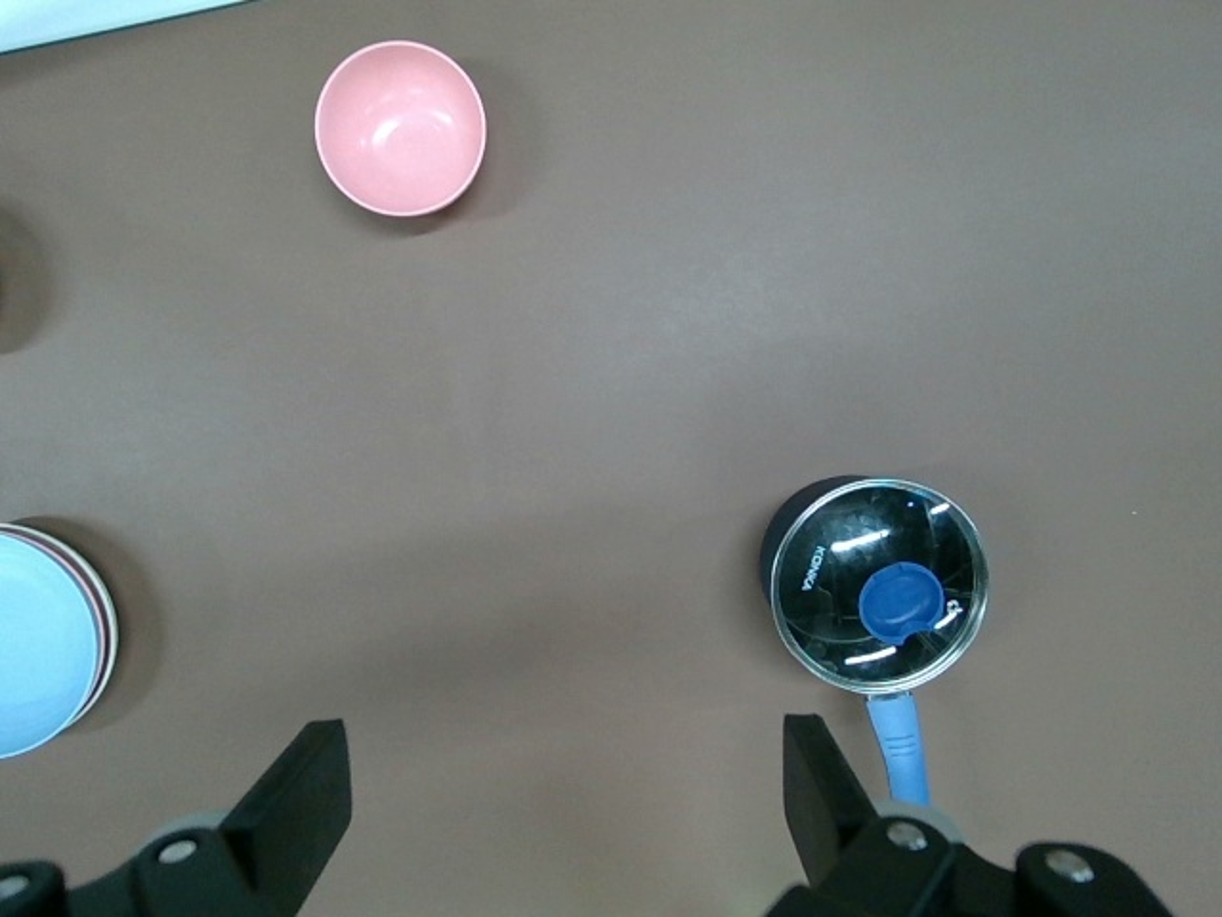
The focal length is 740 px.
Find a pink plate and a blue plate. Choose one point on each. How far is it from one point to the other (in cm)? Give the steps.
Pink plate: pixel (401, 128), depth ≈ 60.7 cm
Blue plate: pixel (48, 631), depth ≈ 64.3 cm
Offset across the image ≈ 53.2 cm
Depth offset = 64.3 - 60.7 = 3.6 cm
Total distance = √(offset across the image² + depth offset²) = √(53.2² + 3.6²) = 53.3 cm
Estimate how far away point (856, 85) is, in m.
0.613
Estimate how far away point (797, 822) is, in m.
0.139
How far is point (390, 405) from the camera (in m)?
0.650
